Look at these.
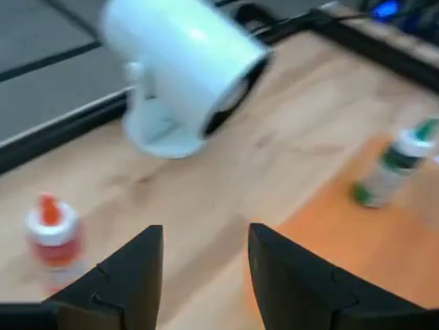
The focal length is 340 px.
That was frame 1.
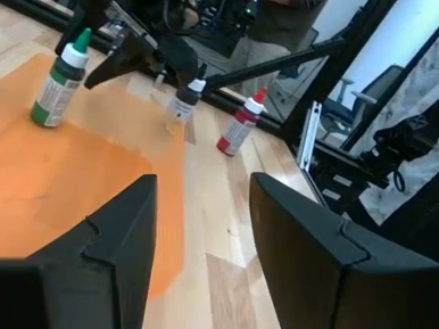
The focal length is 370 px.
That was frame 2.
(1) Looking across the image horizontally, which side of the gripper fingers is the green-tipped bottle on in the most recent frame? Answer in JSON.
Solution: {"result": "left"}
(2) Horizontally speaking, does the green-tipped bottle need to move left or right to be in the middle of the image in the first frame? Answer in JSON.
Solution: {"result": "left"}
